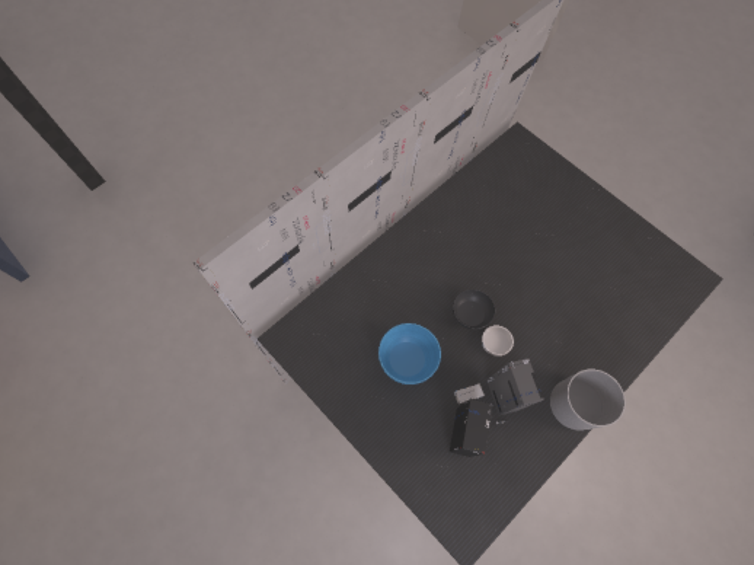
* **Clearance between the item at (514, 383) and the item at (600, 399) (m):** 0.087
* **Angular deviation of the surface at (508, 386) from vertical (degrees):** 1
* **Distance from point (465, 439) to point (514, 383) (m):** 0.164
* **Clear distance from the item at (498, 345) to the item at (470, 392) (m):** 0.088
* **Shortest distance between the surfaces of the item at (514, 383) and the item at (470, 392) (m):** 0.026
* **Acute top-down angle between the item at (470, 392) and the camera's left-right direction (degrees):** 18
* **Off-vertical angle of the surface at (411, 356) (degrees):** 90
